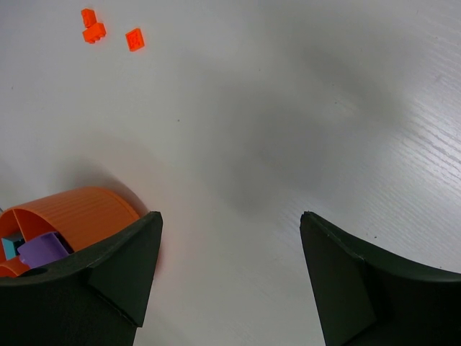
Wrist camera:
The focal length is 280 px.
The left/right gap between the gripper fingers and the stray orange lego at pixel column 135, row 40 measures 91 millimeters to the left.
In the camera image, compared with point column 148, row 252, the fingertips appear higher.
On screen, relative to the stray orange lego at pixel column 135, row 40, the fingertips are lower.
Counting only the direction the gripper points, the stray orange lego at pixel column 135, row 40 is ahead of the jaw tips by 192 millimeters.
